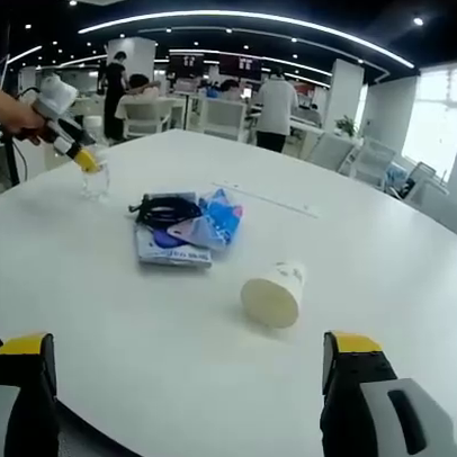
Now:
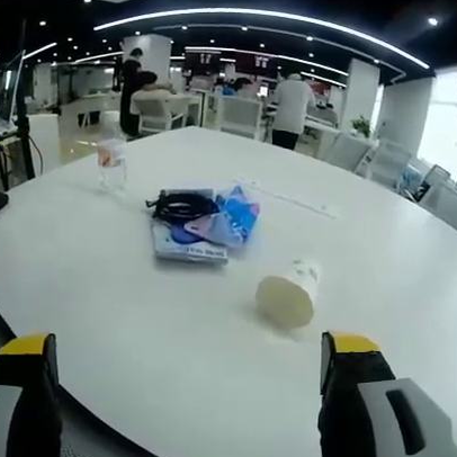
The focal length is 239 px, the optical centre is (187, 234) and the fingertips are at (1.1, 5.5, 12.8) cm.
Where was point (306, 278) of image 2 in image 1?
[290, 279]
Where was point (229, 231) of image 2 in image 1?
[212, 234]
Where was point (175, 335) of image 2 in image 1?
[160, 340]
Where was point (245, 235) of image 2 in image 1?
[228, 238]
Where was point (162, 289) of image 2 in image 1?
[146, 294]
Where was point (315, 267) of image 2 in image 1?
[299, 268]
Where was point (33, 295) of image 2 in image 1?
[19, 303]
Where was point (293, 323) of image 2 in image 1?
[278, 324]
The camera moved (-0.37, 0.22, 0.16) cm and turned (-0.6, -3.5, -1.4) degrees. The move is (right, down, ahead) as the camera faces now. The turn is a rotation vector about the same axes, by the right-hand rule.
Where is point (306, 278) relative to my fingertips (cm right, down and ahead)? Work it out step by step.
Same point in image 1: (290, 279)
Lens distortion: too large to triangulate
Depth by eye ~ 24.7 cm
Right of the camera ~ 13.7 cm
Down from the camera ~ 5.1 cm
From the fingertips = (right, down, depth) - fingertips = (13.7, 5.1, 24.7) - (1.1, 5.5, 12.8) = (12.6, -0.4, 11.9) cm
If I closed now, would that point be between the fingertips? no
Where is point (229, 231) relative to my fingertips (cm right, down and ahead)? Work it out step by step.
Same point in image 1: (212, 234)
Lens distortion: small
With the camera's turn undone = (212, 234) rotated by (0.6, 3.5, 1.4) degrees = (227, 232)
Shift in x = 227 - 229 = -2 px, too small to triangulate
Depth by eye ~ 35.5 cm
Right of the camera = (x - centre x) * depth / focal length = (229 - 187) * 35.5 / 239 = 6.2 cm
Down from the camera = (y - centre y) * depth / focal length = (231 - 234) * 35.5 / 239 = -0.4 cm
From the fingertips = (right, down, depth) - fingertips = (6.2, -0.4, 35.5) - (1.1, 5.5, 12.8) = (5.1, -5.9, 22.7) cm
If I closed now, would that point be between the fingertips? no
